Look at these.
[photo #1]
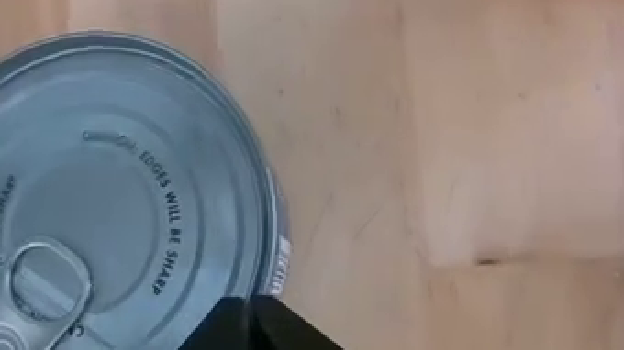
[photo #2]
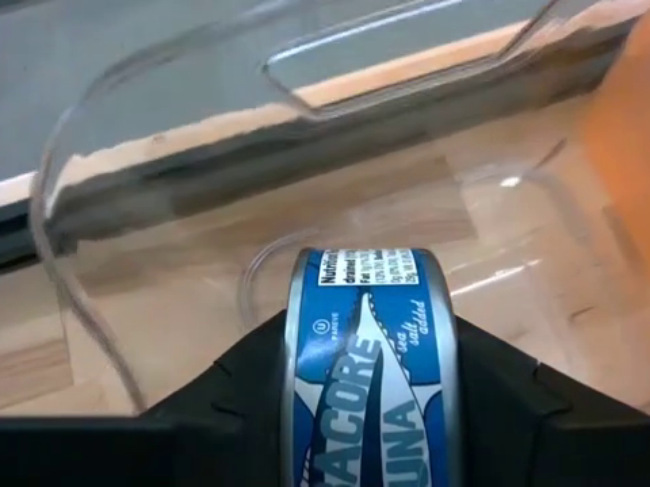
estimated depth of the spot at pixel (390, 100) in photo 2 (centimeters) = 17.7
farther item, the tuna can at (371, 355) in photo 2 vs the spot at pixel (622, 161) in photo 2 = spot at pixel (622, 161) in photo 2
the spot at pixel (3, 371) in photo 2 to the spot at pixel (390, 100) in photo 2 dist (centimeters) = 18.8
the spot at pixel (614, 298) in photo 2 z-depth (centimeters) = 17.2
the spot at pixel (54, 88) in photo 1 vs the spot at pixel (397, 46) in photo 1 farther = spot at pixel (397, 46) in photo 1
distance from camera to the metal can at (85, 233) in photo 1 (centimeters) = 12.1
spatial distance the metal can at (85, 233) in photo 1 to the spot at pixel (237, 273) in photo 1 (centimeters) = 3.4
